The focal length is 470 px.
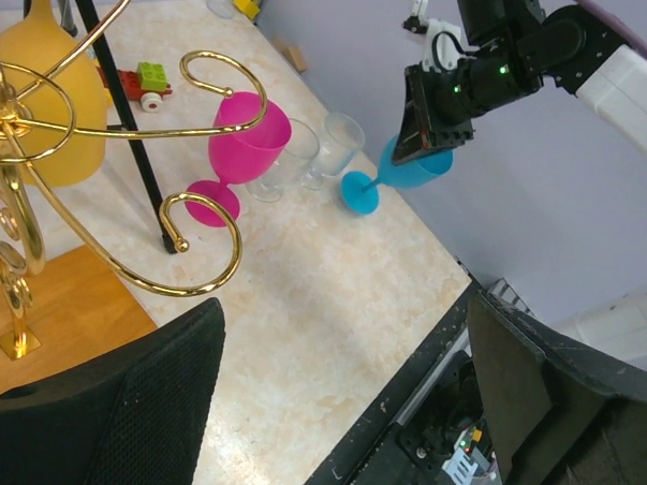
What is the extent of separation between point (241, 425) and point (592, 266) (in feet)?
2.00

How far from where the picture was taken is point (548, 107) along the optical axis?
68.7cm

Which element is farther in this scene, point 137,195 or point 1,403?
point 137,195

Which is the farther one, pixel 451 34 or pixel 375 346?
pixel 375 346

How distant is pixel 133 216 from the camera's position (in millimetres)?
574

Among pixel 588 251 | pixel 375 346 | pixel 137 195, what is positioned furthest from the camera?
pixel 588 251

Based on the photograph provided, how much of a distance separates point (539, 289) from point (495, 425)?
0.79m

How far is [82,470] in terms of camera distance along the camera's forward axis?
0.229 ft

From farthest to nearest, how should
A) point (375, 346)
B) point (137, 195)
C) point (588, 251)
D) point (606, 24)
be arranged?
1. point (588, 251)
2. point (375, 346)
3. point (137, 195)
4. point (606, 24)

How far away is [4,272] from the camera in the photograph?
0.36 meters

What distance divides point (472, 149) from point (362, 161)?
0.641 feet

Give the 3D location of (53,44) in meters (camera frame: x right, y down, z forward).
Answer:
(-0.164, -0.120, 0.290)

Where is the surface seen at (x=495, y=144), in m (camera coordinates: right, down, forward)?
(0.291, -0.166, 0.766)

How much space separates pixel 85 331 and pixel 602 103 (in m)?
0.52

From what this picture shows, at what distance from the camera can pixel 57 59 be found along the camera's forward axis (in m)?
0.29

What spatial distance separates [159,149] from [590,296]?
72.9cm

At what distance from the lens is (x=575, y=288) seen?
780 millimetres

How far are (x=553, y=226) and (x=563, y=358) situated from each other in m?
0.76

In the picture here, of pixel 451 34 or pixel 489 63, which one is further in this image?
pixel 451 34

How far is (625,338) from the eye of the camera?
0.42 meters

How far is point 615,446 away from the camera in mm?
65

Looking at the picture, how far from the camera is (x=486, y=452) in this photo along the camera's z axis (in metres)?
0.64

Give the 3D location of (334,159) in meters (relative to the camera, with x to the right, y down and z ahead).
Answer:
(0.017, -0.121, 0.678)
